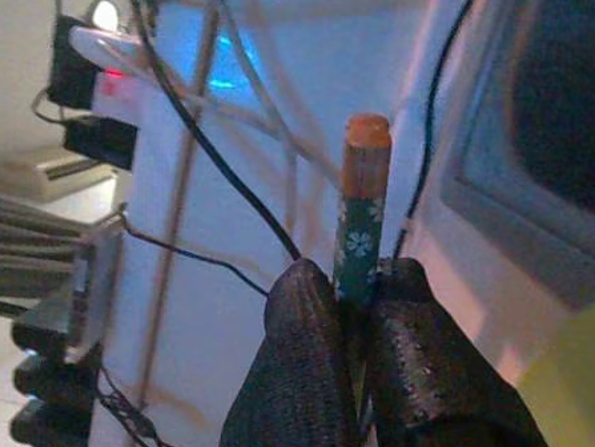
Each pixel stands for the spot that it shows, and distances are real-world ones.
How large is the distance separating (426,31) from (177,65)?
0.189 metres

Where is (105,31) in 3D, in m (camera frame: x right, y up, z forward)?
(-0.148, 0.148, 0.425)

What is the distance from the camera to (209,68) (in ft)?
1.376

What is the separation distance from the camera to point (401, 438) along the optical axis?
62mm

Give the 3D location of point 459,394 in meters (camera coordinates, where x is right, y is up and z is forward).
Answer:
(0.020, -0.021, 0.063)

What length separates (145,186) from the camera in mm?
430

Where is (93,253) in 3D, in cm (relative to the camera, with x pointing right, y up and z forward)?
(-15.3, -2.3, 40.7)

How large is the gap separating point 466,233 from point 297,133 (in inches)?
6.79

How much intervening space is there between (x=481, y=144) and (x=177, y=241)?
252 mm

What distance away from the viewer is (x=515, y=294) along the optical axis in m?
0.236

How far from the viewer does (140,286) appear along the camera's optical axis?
1.484 feet

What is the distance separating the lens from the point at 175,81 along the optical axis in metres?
0.404

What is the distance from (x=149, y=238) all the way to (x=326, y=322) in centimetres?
38.1

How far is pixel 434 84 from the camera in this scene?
1.368 feet

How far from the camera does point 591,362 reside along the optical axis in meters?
0.144

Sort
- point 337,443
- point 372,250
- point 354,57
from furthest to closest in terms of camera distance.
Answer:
point 354,57
point 372,250
point 337,443

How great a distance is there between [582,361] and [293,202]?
316mm

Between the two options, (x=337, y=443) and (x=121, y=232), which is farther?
(x=121, y=232)

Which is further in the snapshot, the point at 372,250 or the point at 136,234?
the point at 136,234

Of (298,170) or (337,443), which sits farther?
(298,170)

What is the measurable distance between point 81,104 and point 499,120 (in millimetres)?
350

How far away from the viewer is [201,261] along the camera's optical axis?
0.458 meters

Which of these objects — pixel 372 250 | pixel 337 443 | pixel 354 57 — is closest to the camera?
pixel 337 443
